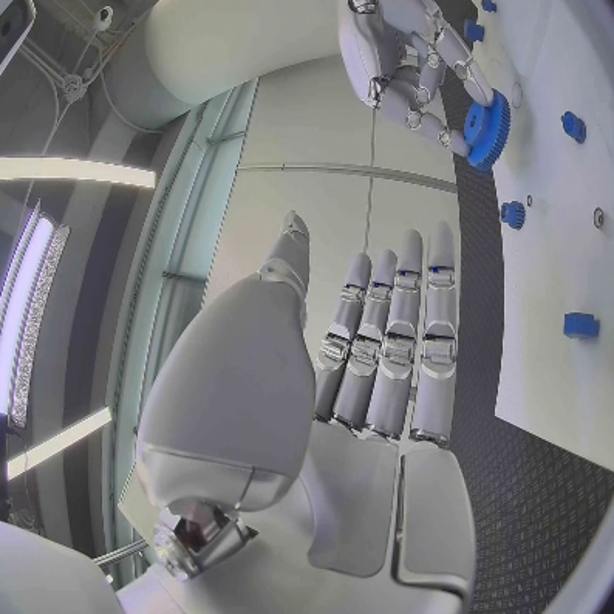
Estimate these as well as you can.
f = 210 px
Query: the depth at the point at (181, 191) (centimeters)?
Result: Looks like 162.7 centimeters.
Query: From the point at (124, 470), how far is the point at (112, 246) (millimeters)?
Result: Roughly 1646 millimeters in a straight line.
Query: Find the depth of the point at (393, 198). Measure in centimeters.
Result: The depth is 82.0 centimeters.
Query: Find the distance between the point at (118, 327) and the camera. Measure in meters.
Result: Maybe 1.194 meters.
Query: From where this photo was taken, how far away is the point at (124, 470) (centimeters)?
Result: Roughly 124.9 centimeters from the viewpoint.
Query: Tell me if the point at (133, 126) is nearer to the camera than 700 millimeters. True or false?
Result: false
